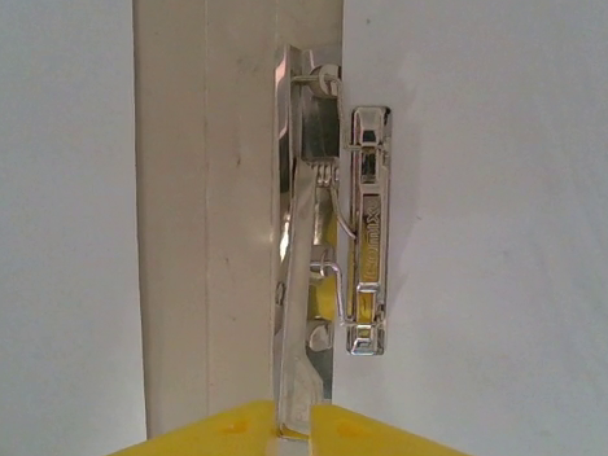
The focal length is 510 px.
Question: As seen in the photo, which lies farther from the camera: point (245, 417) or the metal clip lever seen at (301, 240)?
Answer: That would be the metal clip lever seen at (301, 240).

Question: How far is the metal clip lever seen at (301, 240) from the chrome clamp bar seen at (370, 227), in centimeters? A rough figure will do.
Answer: Around 2 cm.

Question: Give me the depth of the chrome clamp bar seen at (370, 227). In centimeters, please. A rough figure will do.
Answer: Roughly 14 cm from the viewpoint.

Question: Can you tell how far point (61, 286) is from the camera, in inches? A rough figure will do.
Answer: That's 6 in.

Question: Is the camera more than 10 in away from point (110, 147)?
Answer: No.

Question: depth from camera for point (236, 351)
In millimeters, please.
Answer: It's about 152 mm away.

